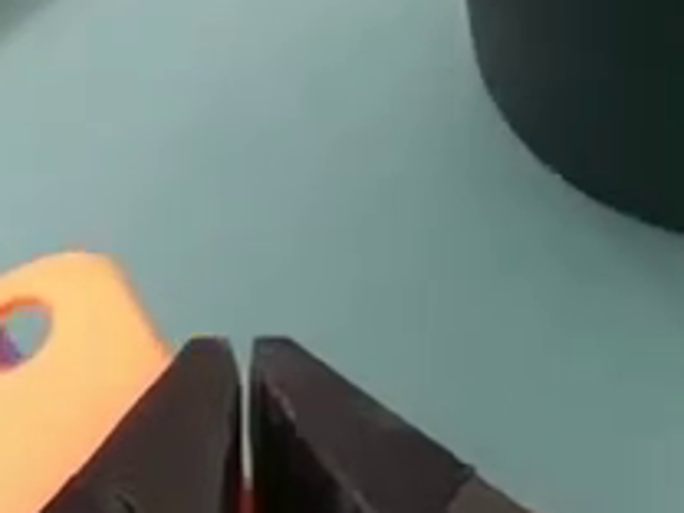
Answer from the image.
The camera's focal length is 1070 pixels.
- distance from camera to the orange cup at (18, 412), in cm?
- 11.3 centimetres
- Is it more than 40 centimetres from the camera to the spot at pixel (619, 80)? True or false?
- False
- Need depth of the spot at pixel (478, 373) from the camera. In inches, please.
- 6.6 inches
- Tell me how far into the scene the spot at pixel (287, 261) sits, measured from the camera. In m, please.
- 0.175 metres
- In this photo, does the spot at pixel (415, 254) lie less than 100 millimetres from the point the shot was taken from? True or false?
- False
